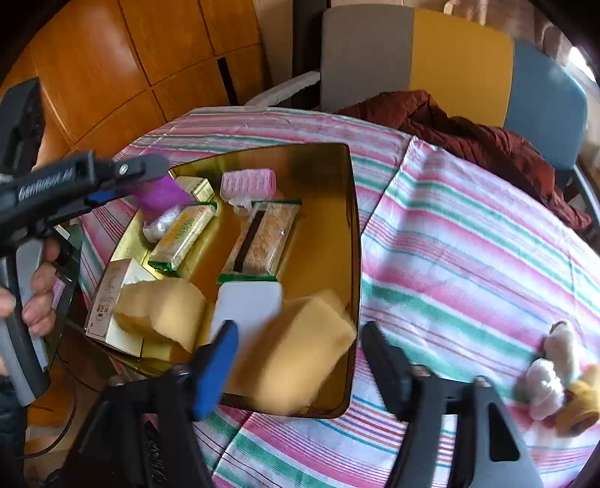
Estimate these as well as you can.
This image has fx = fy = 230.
1. Give the pixel coordinates of a yellow cracker packet.
column 184, row 235
2. Now determine: the spot at column 303, row 167 or the spot at column 412, row 110, which is farther from the camera?
spot at column 412, row 110
3. Point to a yellow sponge block, then give the depth in inches.
column 296, row 349, 4.8 inches
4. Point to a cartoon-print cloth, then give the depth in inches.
Cartoon-print cloth not found.
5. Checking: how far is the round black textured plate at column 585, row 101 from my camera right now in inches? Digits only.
Round black textured plate not found.
